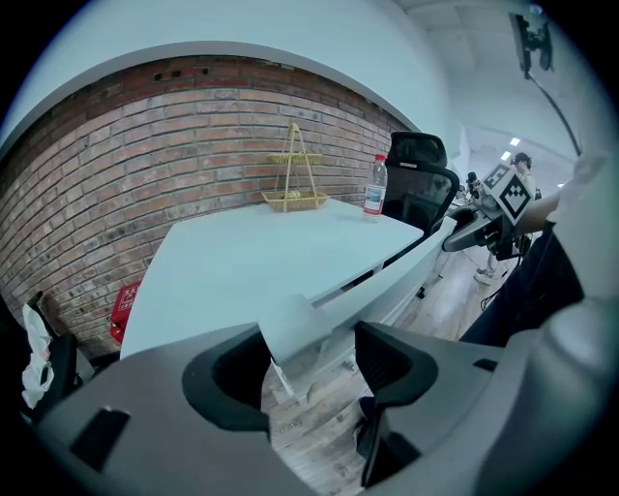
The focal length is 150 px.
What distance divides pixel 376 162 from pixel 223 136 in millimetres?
593

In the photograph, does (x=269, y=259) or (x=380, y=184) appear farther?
(x=380, y=184)

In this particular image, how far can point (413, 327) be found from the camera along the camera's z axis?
0.875 meters

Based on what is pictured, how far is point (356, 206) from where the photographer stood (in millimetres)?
676

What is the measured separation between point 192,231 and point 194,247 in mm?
139

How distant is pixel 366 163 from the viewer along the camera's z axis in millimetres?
951

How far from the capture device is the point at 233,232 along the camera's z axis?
39.2 centimetres

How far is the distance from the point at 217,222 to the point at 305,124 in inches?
24.93

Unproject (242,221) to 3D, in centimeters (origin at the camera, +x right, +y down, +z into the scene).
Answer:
(-24.0, -10.1, 47.3)

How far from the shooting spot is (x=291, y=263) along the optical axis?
0.916ft

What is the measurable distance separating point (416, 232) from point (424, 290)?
0.998 m

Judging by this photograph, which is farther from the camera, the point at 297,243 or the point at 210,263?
the point at 297,243

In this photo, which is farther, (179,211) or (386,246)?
(179,211)

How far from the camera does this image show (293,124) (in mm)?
439

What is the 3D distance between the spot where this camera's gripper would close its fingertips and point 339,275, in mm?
150

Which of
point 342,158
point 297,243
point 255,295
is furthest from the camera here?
point 342,158

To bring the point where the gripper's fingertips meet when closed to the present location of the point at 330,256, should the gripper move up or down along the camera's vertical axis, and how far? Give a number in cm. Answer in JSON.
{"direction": "up", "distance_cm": 4.2}

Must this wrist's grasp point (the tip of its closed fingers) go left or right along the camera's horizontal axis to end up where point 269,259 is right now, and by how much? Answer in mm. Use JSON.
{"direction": "left", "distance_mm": 94}

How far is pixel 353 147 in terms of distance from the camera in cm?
82.8

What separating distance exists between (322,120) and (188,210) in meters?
0.801

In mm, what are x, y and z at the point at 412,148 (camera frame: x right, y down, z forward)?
(507, -514, 564)

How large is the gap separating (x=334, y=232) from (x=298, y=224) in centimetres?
11.6

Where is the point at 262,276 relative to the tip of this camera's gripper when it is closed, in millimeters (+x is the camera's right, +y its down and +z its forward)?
(-93, -9, 133)

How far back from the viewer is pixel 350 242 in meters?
0.360

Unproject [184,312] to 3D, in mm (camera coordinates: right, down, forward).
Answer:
(-186, 90, 165)

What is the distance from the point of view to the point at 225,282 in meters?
0.225

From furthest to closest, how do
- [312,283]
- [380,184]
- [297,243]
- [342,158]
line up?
[342,158]
[380,184]
[297,243]
[312,283]
